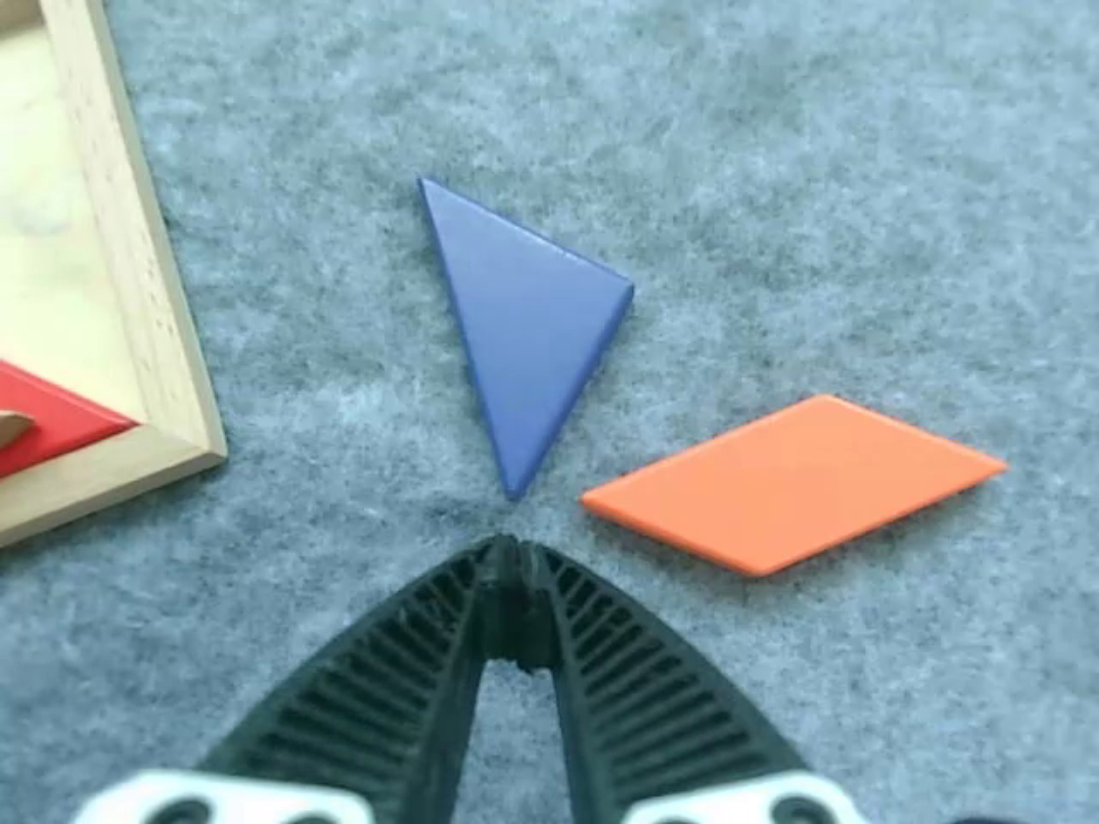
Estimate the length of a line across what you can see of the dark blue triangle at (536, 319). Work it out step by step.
Physical size ≈ 3.3 cm
Opposite edges: (462, 341), (632, 293)
Size in the image = √((632 - 462)² + (341 - 293)²) = 177 px
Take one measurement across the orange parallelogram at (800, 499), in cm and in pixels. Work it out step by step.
Physical size ≈ 2.5 cm
Opposite edges: (765, 415), (822, 551)
Size in the image = √((822 - 765)² + (551 - 415)²) = 147 px
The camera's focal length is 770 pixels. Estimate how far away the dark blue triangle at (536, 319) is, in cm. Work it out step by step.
Distance from the camera = focal length × physical size / size in the image = 770 × 3.3 / 177 = 14.4 cm
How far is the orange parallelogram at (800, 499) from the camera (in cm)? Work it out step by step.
Distance from the camera = focal length × physical size / size in the image = 770 × 2.5 / 147 = 13.1 cm
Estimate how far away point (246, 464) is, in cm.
14.7
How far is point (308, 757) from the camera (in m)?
0.082
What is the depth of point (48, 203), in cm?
15.8
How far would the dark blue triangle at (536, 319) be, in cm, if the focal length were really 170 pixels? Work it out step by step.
Distance from the camera = focal length × physical size / size in the image = 170 × 3.3 / 177 = 3.2 cm
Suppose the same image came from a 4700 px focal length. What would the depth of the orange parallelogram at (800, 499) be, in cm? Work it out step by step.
Distance from the camera = focal length × physical size / size in the image = 4700 × 2.5 / 147 = 79.9 cm
